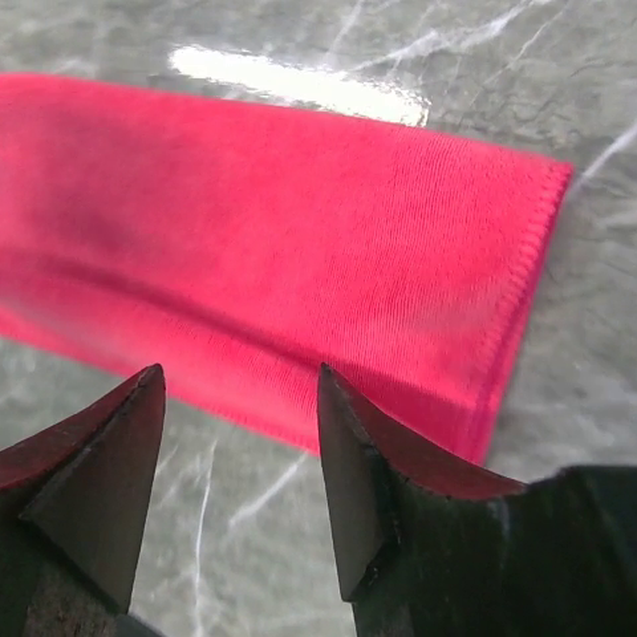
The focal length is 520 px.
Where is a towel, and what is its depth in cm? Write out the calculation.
Position in the image: (239, 244)
Opposite edges: (204, 409), (259, 105)
Size in the image = √((259 − 204)² + (409 − 105)²) = 309 px
Physical size ≈ 14.2 cm
Distance from the camera = focal length × physical size / size in the image = 520 × 14.2 / 309 = 23.9 cm
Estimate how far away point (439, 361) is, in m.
0.205
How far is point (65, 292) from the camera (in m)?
0.259
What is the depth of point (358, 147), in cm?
20.1
